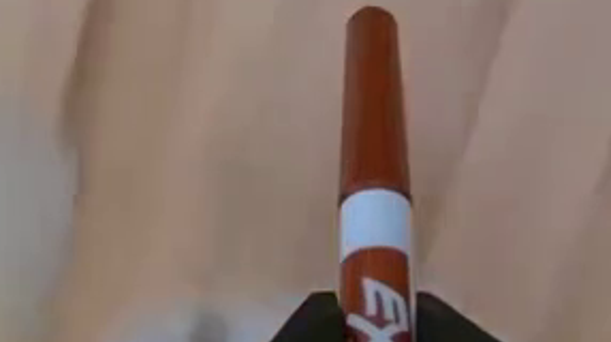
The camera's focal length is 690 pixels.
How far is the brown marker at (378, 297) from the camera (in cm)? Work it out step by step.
Actual size ≈ 1.0 cm
Edge pixels: (338, 299), (413, 297)
Size in the image = √((413 - 338)² + (299 - 297)²) = 75 px
Depth = focal length · actual size / size in the image = 690 · 1.0 / 75 = 9.2 cm
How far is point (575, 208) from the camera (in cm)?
24.0
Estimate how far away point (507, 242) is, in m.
0.24
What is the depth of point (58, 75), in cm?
24.5
